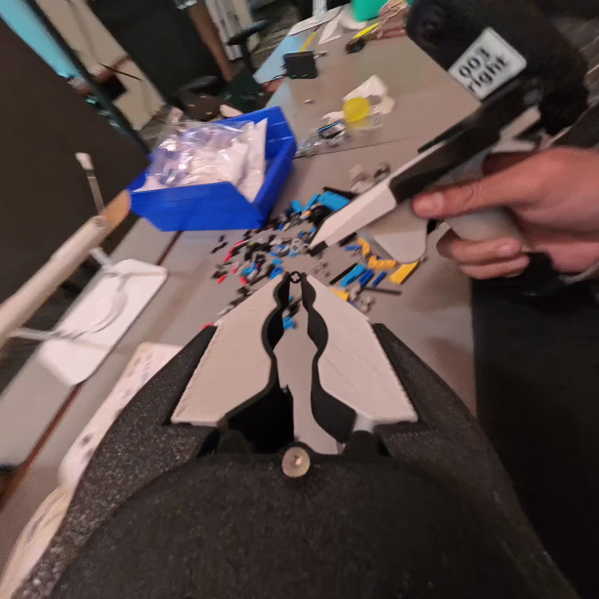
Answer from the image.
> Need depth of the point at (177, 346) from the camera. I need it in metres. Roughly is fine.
0.36
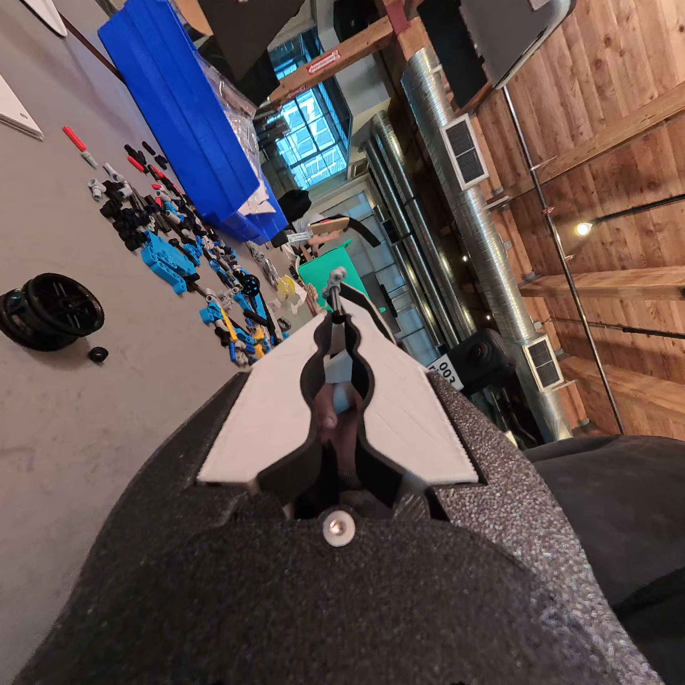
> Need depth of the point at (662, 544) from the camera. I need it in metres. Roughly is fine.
0.23
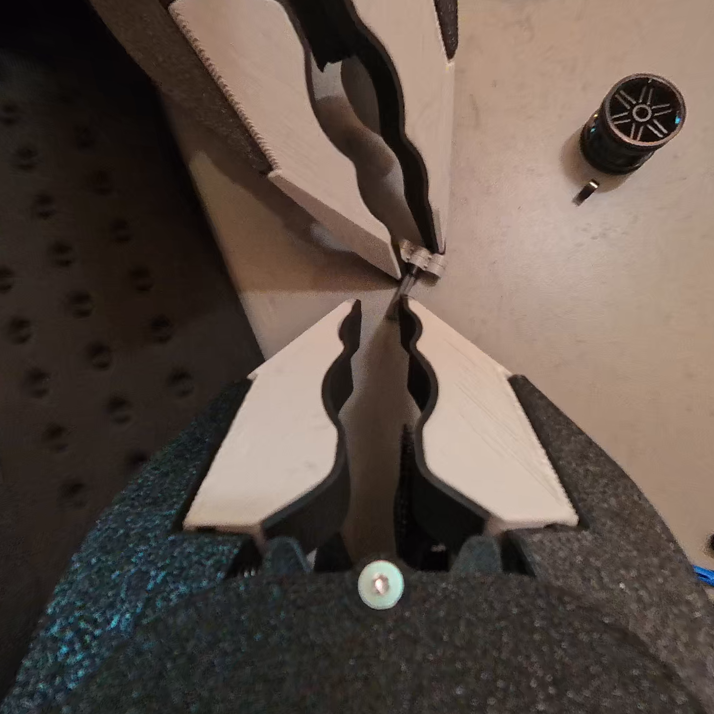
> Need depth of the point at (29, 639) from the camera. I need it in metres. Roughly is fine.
0.15
